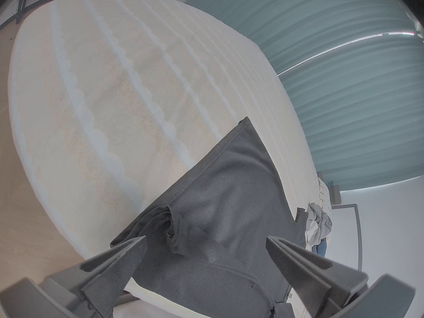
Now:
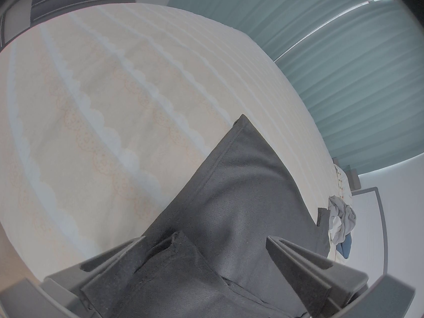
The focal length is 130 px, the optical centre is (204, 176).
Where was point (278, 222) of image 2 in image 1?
[264, 204]
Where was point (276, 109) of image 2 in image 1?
[272, 118]
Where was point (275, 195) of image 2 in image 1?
[263, 182]
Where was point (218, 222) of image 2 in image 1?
[223, 188]
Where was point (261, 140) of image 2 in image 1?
[257, 139]
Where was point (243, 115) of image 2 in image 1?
[246, 117]
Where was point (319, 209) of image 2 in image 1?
[298, 209]
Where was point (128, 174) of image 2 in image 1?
[168, 139]
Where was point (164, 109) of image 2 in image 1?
[193, 101]
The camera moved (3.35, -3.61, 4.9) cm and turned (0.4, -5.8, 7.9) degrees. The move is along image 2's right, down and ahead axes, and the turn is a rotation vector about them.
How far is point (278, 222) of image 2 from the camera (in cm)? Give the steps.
In image 1: (264, 204)
Lens distortion: too large to triangulate
Estimated depth ~ 19.4 cm
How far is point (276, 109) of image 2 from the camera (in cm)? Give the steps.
In image 1: (272, 118)
Lens distortion: too large to triangulate
Estimated depth ~ 34.1 cm
